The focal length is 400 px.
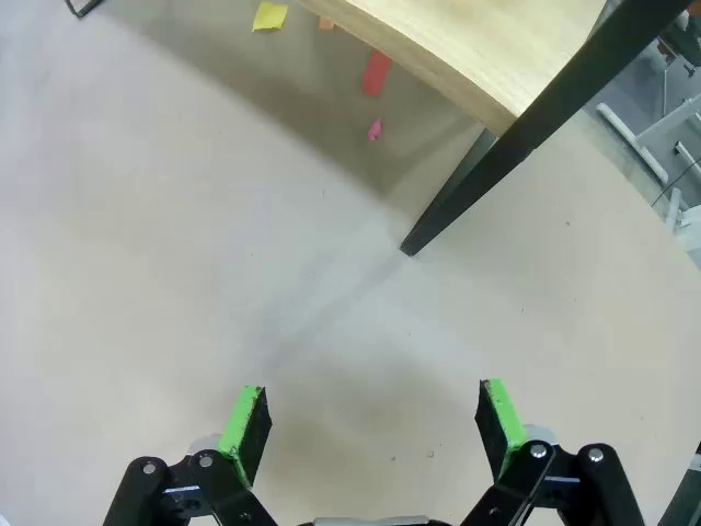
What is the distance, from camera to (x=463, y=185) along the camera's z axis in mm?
156

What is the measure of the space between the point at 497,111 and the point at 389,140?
174 mm

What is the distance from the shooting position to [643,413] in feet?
0.893

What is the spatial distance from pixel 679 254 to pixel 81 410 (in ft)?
1.802

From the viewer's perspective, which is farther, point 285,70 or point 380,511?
point 285,70

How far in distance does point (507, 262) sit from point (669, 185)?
5.904 ft

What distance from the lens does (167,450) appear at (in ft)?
0.744

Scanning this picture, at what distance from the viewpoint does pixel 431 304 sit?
26.4 centimetres

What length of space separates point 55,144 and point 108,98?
6.0 cm

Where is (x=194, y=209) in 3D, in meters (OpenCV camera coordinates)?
(-0.107, -0.043, 0.256)

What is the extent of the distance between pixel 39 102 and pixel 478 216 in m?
0.392

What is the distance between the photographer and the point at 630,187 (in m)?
0.307

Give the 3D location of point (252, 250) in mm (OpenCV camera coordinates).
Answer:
(-64, -14, 256)

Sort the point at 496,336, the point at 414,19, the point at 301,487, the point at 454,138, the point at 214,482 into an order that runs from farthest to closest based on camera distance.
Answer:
1. the point at 454,138
2. the point at 496,336
3. the point at 301,487
4. the point at 414,19
5. the point at 214,482

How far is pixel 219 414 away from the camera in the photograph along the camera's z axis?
236mm

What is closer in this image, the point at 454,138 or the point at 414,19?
the point at 414,19

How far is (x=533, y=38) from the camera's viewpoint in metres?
0.119

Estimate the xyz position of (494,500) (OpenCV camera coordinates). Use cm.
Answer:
(3.3, 5.2, 7.6)

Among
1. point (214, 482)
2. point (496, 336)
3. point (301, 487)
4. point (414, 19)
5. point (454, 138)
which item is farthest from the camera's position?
point (454, 138)

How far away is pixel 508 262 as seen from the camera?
0.906ft

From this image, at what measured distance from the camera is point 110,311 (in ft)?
0.779

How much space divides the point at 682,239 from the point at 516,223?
1636mm

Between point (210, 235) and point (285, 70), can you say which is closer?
point (210, 235)
